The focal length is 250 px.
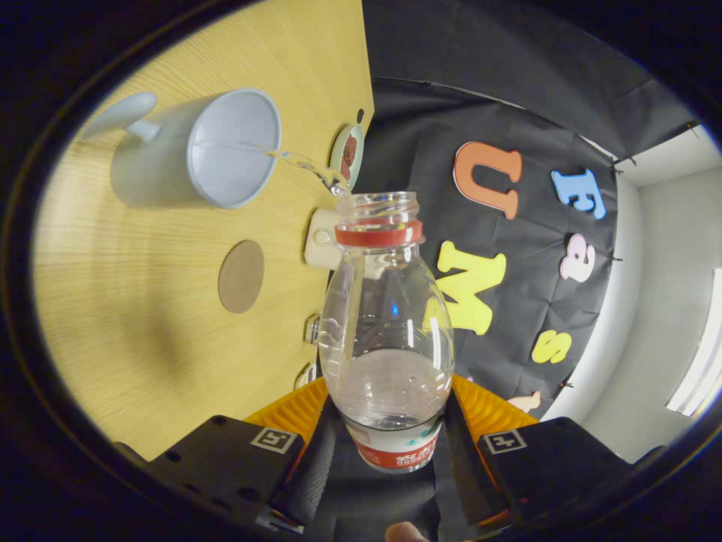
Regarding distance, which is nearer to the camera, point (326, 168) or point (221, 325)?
point (221, 325)

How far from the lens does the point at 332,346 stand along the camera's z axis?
9.2 cm

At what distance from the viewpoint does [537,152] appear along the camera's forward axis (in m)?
0.800

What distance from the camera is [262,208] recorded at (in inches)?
13.01

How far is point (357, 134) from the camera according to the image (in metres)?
0.572

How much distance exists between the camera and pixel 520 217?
838mm

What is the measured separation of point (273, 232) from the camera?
37.4 cm

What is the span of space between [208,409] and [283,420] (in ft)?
0.811

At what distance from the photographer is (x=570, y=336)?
0.896m

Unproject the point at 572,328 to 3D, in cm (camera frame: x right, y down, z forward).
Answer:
(108.2, 33.6, 89.2)

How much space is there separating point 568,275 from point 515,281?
356mm

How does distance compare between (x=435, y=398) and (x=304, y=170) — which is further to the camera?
(x=304, y=170)

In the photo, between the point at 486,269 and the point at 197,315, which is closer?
the point at 197,315

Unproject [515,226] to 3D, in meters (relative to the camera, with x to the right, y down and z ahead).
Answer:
(0.614, -0.213, 0.841)

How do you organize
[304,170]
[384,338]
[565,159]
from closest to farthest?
[384,338] → [304,170] → [565,159]

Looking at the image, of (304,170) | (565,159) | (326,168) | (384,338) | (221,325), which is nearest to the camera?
(384,338)

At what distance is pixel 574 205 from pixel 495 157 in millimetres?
512

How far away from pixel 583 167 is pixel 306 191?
140.0 centimetres

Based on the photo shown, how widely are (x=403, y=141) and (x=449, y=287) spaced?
65.7cm

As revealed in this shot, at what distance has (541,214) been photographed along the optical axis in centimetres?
83.7

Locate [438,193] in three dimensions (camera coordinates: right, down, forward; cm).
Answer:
(27.3, -32.7, 82.0)

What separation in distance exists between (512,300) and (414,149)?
31.14 inches

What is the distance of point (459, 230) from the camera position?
834 mm
